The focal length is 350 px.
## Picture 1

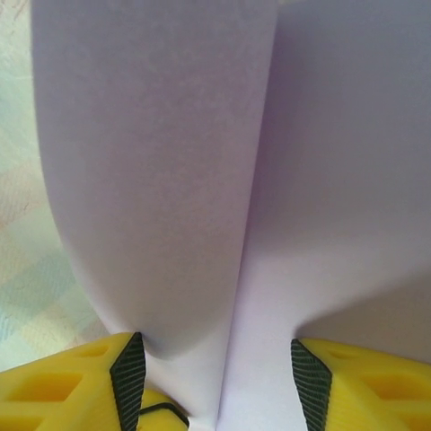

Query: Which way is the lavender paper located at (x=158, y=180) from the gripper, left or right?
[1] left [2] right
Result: 1
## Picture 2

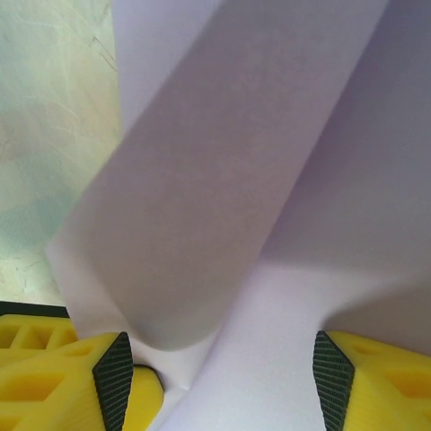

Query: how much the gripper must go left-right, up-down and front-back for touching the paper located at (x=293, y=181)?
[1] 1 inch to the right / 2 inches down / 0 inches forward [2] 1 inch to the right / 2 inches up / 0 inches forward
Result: 2
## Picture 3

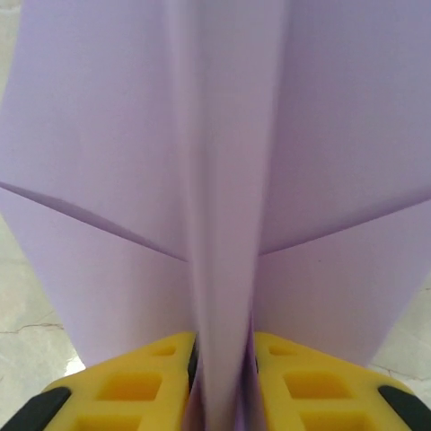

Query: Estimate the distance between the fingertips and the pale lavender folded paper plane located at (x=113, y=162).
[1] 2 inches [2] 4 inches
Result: 1
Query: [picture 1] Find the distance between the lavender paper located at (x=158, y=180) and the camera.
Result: 3 inches.
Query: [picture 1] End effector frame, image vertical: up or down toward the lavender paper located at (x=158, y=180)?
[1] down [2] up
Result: 2
